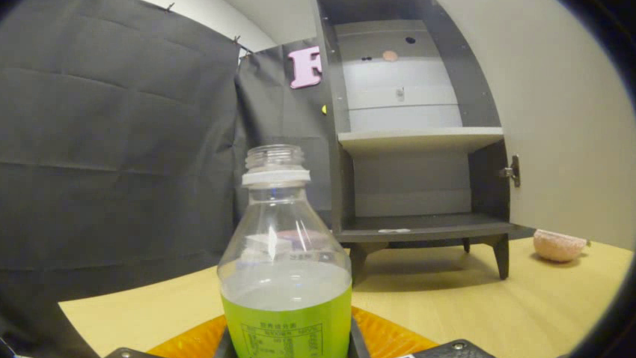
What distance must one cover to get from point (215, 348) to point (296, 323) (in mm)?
52

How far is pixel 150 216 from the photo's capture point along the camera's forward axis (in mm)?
788

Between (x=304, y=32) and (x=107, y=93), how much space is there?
271.9cm

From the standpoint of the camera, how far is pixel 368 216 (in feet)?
2.459

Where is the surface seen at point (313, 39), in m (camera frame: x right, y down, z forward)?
(0.011, -1.039, 1.327)

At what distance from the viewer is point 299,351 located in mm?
78

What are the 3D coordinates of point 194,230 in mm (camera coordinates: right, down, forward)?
(-553, 266, 959)

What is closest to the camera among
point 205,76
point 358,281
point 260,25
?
point 358,281

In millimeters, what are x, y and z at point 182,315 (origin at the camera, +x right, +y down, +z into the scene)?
(-240, 290, 321)

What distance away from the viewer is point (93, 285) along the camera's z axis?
1.625 feet

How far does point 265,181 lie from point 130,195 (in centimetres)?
93.8

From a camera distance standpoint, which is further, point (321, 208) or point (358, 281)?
point (321, 208)

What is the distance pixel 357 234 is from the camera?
18.56 inches

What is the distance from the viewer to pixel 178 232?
889 mm

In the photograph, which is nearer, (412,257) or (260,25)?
(412,257)

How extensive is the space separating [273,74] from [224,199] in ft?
2.993

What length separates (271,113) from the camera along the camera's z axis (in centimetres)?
125.7

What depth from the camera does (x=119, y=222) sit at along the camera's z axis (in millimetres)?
665

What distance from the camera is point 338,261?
10.5cm

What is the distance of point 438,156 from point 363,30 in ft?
2.131

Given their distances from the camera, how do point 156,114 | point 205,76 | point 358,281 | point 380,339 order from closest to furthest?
1. point 380,339
2. point 358,281
3. point 156,114
4. point 205,76

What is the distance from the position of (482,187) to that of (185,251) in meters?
1.156
